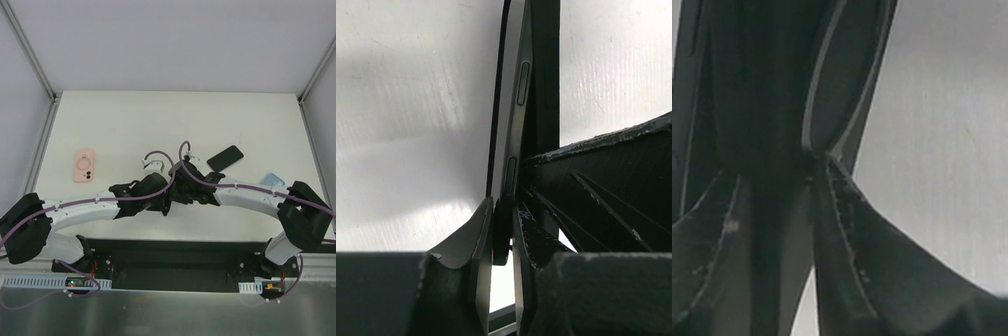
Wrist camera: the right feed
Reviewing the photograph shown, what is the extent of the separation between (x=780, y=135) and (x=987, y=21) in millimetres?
69

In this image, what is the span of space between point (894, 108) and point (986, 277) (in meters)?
0.06

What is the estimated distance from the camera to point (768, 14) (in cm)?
11.5

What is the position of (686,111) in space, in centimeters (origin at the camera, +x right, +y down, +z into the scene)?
(-3.2, -1.2, 13.8)

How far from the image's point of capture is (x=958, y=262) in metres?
0.21

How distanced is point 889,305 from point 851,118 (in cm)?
9.0

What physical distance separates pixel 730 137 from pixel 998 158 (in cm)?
8.5

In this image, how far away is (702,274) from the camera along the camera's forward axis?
85 mm

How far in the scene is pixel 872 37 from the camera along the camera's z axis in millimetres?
161

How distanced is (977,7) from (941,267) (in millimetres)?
95

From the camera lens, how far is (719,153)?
132 millimetres

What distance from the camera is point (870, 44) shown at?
6.36 inches

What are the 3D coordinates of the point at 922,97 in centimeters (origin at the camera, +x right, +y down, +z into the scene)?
(2.2, -1.9, 18.5)

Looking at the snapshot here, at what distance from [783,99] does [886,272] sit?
0.05 meters

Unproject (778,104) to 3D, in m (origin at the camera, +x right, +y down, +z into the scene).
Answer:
(-0.012, -0.012, 0.126)

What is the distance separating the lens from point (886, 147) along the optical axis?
198 mm

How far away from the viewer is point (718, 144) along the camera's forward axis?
0.13m

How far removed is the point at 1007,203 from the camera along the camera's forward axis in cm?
19.2
